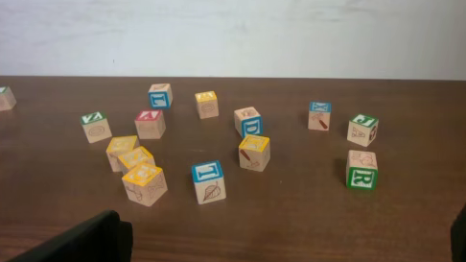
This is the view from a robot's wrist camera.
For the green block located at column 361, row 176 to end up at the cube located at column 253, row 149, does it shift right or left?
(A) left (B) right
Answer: A
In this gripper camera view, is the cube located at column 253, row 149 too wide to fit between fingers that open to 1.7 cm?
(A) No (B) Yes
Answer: B
